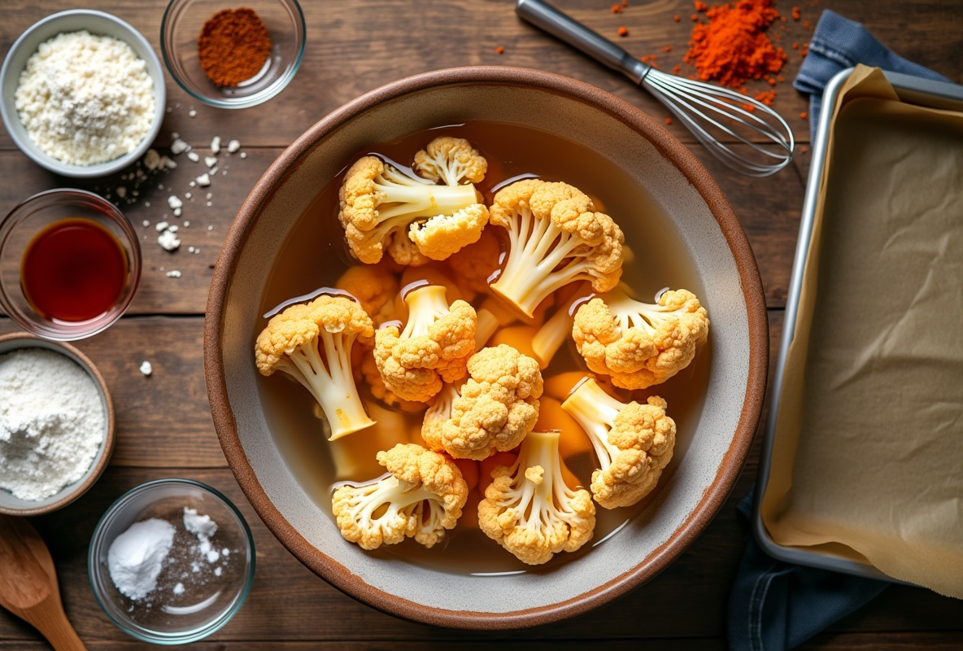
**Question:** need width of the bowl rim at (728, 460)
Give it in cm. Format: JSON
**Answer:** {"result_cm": 26.4}

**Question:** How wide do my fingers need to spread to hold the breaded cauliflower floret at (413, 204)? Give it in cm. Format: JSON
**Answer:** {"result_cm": 5.7}

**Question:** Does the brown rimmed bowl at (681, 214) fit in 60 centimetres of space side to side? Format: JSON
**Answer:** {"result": true}

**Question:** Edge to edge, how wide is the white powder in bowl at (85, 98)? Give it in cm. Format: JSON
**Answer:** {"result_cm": 7.0}

